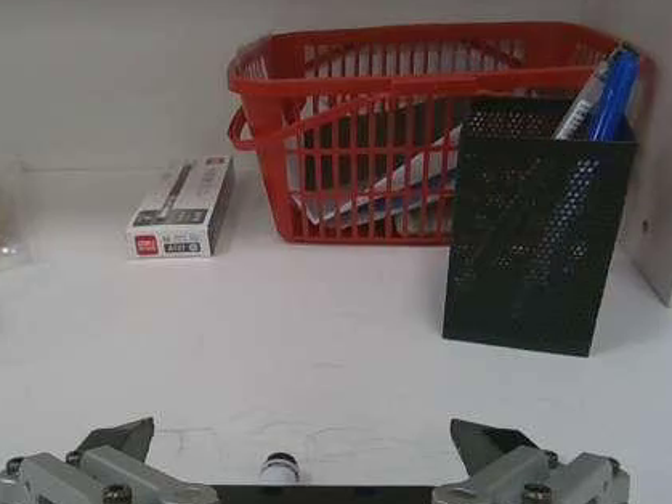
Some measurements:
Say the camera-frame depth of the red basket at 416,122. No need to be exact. 37 centimeters.
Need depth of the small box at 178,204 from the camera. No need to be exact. 45 centimeters.
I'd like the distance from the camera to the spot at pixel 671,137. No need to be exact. 36 centimeters.
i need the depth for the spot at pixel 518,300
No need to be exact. 31 centimeters.
